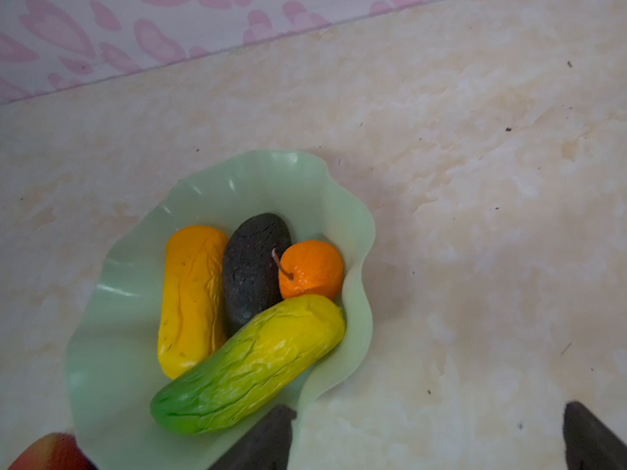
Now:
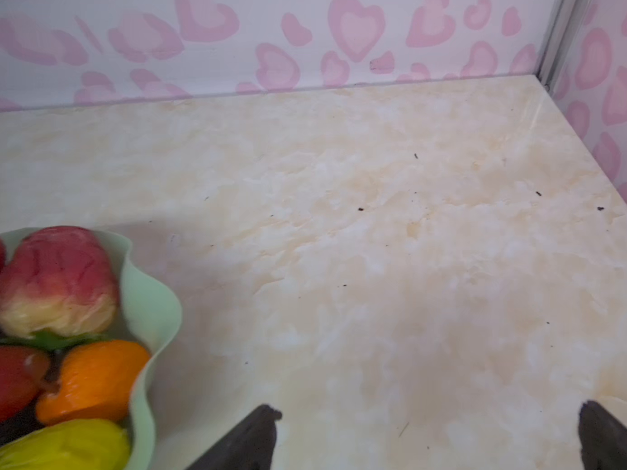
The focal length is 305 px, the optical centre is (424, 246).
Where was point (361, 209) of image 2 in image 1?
[508, 129]
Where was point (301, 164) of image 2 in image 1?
[442, 84]
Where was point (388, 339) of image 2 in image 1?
[546, 263]
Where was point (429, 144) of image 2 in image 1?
[586, 49]
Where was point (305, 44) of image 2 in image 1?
out of view
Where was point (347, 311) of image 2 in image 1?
[501, 233]
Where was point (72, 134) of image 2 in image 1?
[250, 72]
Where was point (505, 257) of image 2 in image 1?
out of view
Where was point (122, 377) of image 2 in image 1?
[330, 272]
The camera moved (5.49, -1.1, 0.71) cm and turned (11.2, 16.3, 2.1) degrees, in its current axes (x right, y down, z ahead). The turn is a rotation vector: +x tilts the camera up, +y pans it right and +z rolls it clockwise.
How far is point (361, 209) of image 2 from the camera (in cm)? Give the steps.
In image 1: (508, 129)
Lens distortion: small, but non-square pixels can throw off triangulation
Estimated depth ≈ 31.1 cm
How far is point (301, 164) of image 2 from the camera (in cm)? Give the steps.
In image 1: (442, 84)
Lens distortion: small, but non-square pixels can throw off triangulation
Estimated depth ≈ 34.1 cm
